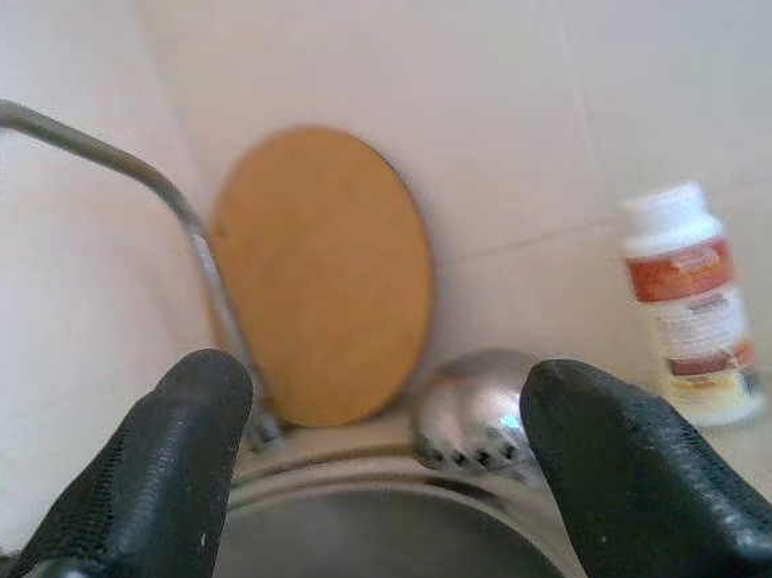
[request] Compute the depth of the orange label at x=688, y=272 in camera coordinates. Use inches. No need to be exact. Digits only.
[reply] 11
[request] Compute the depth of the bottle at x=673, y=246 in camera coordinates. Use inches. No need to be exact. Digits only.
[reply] 11
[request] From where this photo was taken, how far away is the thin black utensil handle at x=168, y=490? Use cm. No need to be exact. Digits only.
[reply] 6
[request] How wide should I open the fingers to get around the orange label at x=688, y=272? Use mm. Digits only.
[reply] 24
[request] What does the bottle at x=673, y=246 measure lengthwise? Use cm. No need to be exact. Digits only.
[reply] 13
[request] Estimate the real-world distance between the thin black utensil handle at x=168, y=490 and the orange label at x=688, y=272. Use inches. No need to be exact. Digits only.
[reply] 12
